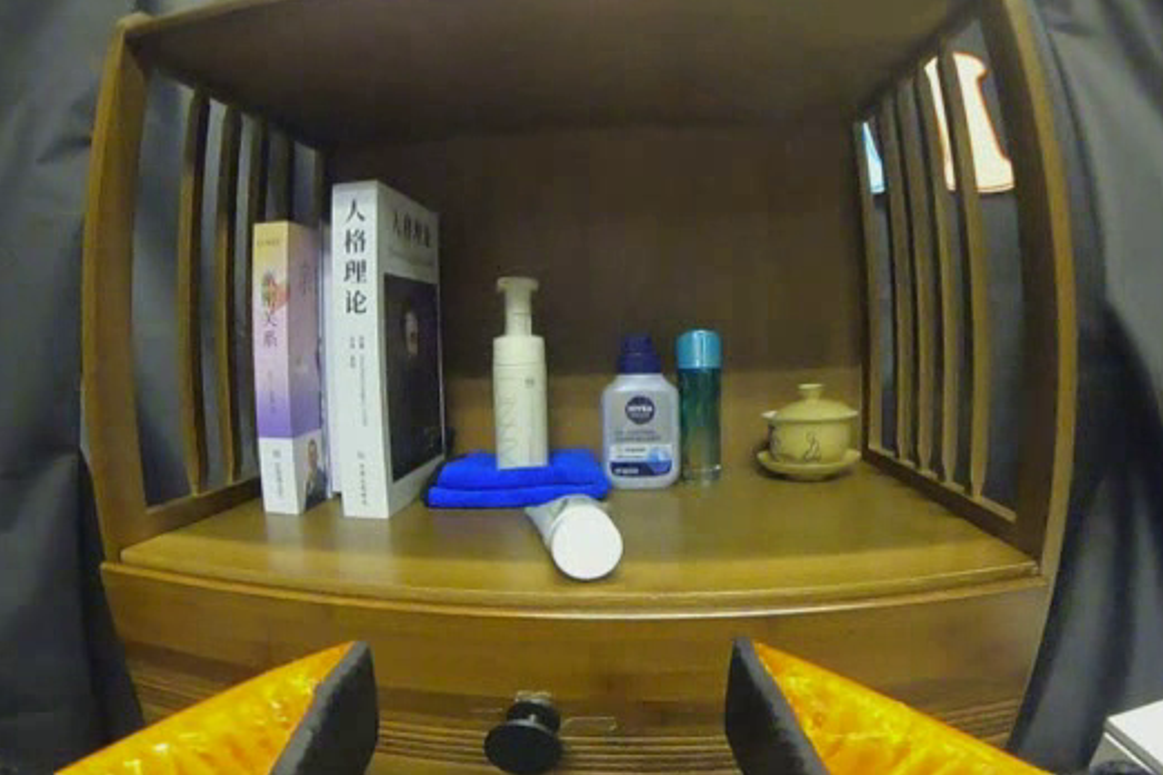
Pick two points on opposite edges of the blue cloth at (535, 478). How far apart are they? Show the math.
Real size ~ 13.1 cm
Opposite edges: (431, 484), (605, 475)
Size in the image = sqrt((605 - 431)**2 + (484 - 475)**2) = 174 px
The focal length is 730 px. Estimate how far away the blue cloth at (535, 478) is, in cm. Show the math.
Depth = focal length * real size / size in the image = 730 * 13.1 / 174 = 55.0 cm
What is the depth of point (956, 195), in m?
0.43
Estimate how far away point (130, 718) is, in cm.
77.9
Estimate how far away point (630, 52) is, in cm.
50.5
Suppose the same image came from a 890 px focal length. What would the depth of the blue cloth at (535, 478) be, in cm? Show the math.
Depth = focal length * real size / size in the image = 890 * 13.1 / 174 = 67.0 cm
